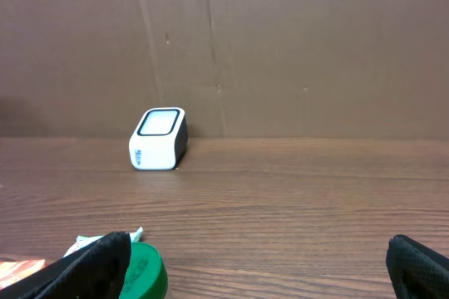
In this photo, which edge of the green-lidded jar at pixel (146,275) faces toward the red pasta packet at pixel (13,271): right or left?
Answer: left
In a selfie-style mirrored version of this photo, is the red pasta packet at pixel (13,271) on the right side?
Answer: yes
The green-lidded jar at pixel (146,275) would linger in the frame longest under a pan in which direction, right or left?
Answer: left
